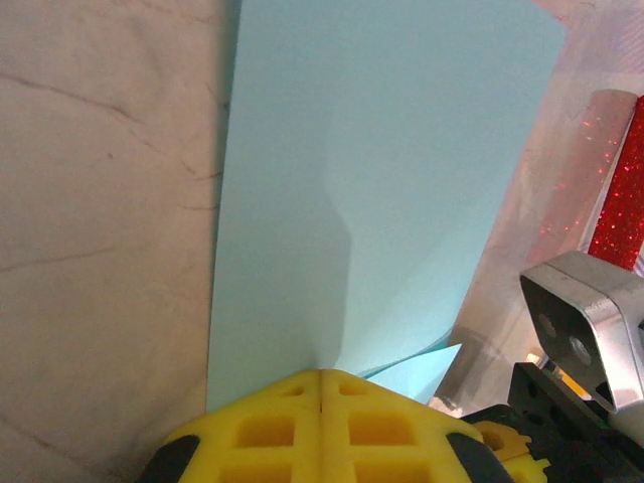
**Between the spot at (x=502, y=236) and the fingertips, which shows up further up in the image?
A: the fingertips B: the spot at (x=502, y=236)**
B

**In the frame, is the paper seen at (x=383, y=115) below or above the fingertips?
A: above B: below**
A

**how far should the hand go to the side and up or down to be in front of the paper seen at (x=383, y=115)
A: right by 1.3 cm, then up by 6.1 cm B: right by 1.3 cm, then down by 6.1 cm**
A

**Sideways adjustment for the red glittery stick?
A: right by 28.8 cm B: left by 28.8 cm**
A

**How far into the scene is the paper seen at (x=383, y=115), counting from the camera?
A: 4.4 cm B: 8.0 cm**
B

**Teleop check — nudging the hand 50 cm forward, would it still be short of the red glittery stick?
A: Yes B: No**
B

